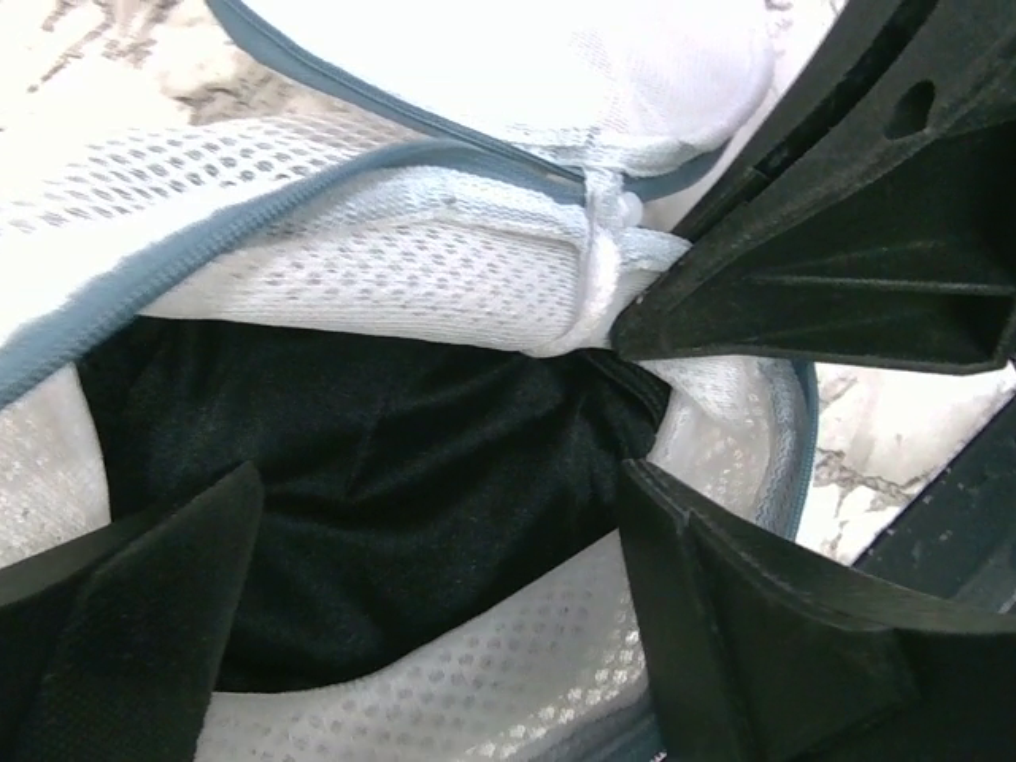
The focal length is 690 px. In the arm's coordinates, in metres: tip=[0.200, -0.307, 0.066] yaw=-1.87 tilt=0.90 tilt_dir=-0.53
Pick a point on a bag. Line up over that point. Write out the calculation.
Bag: pixel (348, 429)
Spot straight below the gripper: (397, 455)
Gap right in the picture: about -0.014 m
Gap up in the picture: about 0.007 m
Picture right, in the arm's axes = (cos(yaw), sin(yaw)) = (cos(-1.87), sin(-1.87)) = (-0.295, -0.956)
Picture up, in the arm's axes = (-sin(yaw), cos(yaw)) = (0.956, -0.295)
Move = gap right * picture right + gap up * picture up = -0.014 * (-0.295, -0.956) + 0.007 * (0.956, -0.295) = (0.011, 0.011) m
Target = tip + move = (0.200, -0.307) + (0.011, 0.011) = (0.211, -0.296) m
Distance to move = sqrt(0.011^2 + 0.011^2) = 0.016 m
Already lined up (within 0.02 m)? 0.016 < 0.02, so yes
